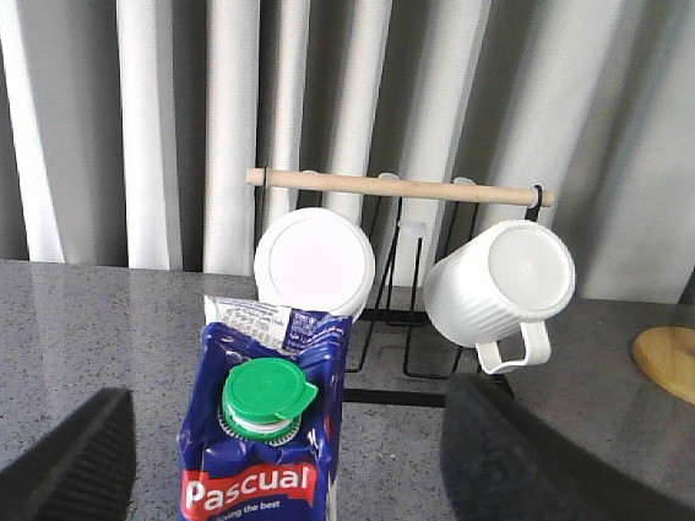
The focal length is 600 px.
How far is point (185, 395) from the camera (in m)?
0.495
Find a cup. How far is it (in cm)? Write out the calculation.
Pixel: (508, 281)
Opposite edges: (450, 339), (571, 259)
Size in pixels = √((571 - 450)² + (339 - 259)²) = 145 px
Physical size ≈ 11.1 cm
Distance from the camera = focal length × physical size / size in pixels = 600 × 11.1 / 145 = 45.9 cm
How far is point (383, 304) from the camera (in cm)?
62.1
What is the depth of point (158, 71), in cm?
55.4
